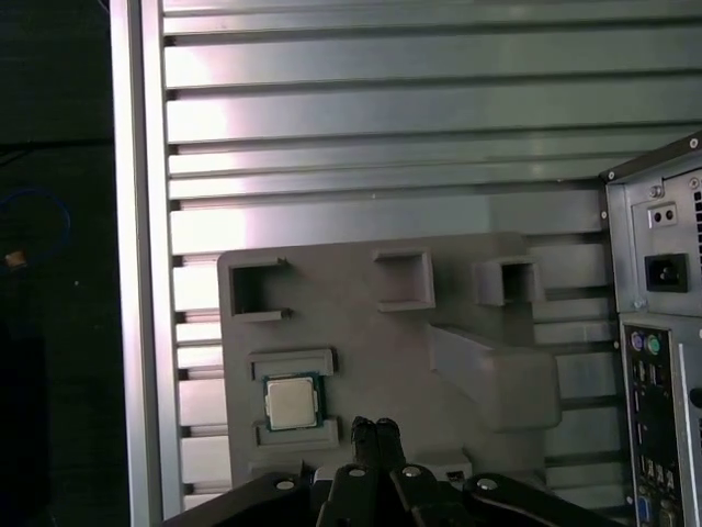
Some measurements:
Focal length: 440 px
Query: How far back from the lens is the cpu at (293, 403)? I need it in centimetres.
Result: 28.4 cm or so.
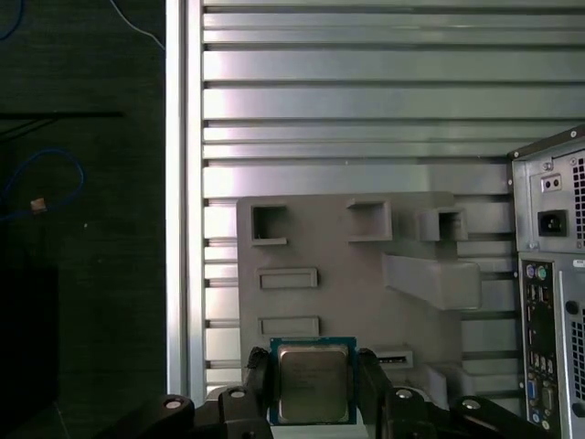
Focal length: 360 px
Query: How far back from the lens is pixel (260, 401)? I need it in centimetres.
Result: 11.6 cm or so.
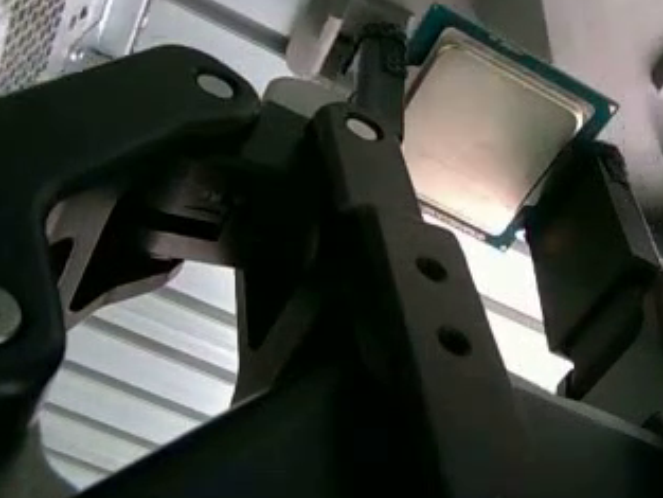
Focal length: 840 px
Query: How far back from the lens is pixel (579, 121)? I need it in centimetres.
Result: 14.6 cm or so.
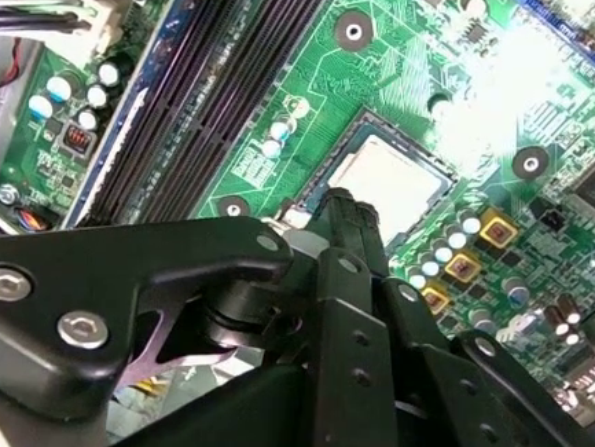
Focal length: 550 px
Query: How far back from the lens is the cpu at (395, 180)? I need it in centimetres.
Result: 18.8 cm or so.
